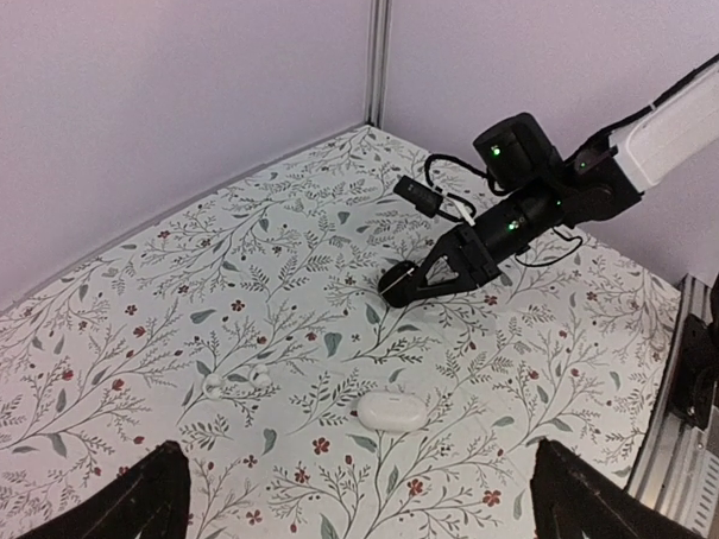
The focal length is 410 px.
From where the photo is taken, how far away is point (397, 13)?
0.706m

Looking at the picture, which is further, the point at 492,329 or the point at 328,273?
the point at 328,273

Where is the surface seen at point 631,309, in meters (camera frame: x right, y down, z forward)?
(0.393, 0.059, 0.495)

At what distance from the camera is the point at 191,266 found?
0.514m

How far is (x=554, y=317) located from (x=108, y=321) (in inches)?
22.31

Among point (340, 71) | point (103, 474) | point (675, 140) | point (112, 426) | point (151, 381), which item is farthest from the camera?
point (340, 71)

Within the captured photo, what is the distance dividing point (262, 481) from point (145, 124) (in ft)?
1.616

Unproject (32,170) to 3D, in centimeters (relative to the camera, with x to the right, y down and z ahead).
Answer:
(-43.1, -12.9, 40.4)

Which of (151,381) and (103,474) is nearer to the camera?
(103,474)

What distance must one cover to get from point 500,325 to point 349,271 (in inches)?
7.97

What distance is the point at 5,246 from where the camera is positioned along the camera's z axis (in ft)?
1.357

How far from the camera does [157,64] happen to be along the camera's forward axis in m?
0.469

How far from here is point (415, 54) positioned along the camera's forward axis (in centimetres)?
73.4

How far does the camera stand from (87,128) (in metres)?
0.439

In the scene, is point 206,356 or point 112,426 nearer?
point 112,426

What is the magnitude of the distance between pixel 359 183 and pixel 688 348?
575 mm

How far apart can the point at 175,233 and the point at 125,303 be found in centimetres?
14.2

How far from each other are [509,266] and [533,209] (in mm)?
168

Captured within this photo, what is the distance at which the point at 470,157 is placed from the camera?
779mm

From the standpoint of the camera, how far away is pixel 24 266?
1.475ft

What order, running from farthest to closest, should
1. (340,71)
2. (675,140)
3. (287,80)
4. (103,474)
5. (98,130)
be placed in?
(340,71) > (287,80) > (98,130) > (103,474) > (675,140)

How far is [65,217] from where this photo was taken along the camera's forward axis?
476mm

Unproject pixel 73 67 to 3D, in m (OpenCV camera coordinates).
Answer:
(-0.361, -0.253, 0.378)
